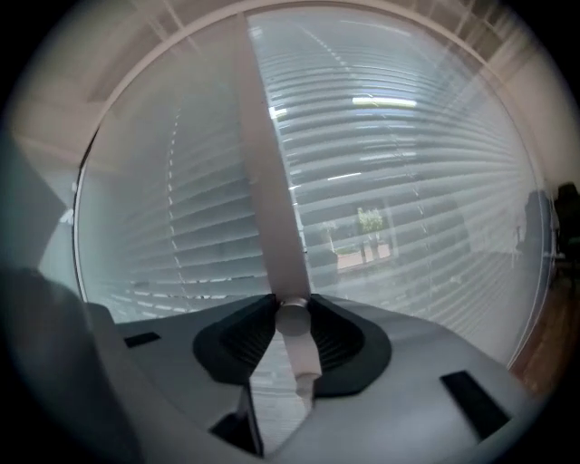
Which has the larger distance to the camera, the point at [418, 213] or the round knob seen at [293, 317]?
The more distant is the point at [418, 213].
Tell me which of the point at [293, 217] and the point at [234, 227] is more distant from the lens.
That's the point at [234, 227].
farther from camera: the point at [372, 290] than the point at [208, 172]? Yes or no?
No
